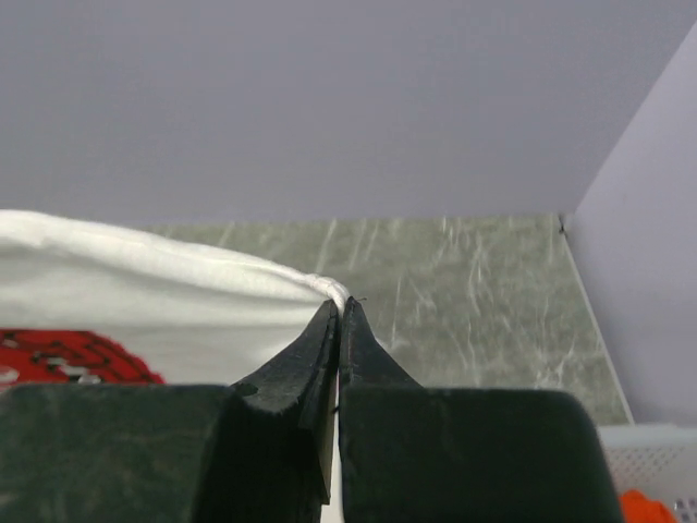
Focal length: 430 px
### How far away does the point at [265, 80] sit from the point where this was shot?
45.0 cm

### Distance of the point at [283, 228] from the lens?
62.4 cm

### Tell me the distance from the viewpoint to the point at [575, 76].
45.8 cm

### Estimate the camera's range to the point at [516, 259].
59.3 cm

### camera to the point at [404, 216] distance pls
63.5 cm

### Tell me if the point at [304, 101] is beyond 100 cm from the camera. True or false?
false

